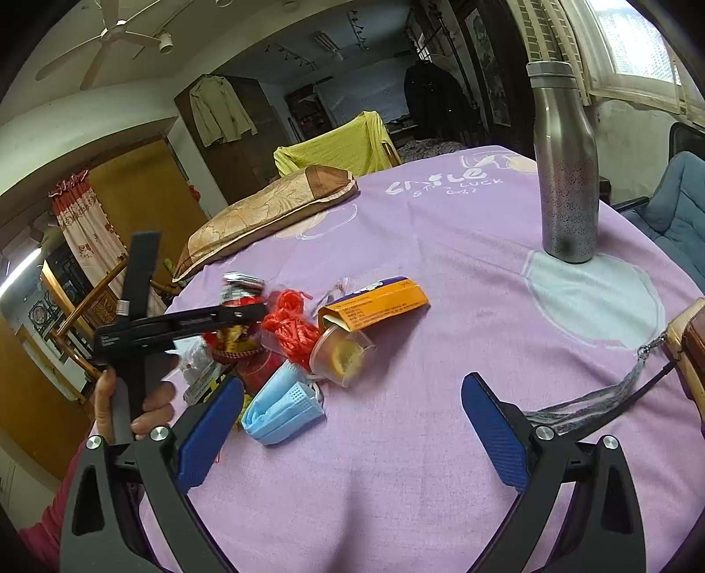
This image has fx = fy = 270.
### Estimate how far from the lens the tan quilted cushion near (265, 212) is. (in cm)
67.3 centimeters

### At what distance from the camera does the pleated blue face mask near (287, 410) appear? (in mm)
194 millimeters

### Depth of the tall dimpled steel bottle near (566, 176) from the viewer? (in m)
0.179 meters

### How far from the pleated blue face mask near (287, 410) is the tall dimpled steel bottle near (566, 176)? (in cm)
32.6 centimeters

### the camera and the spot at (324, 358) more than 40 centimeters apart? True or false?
false

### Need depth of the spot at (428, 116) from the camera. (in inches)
77.2 inches

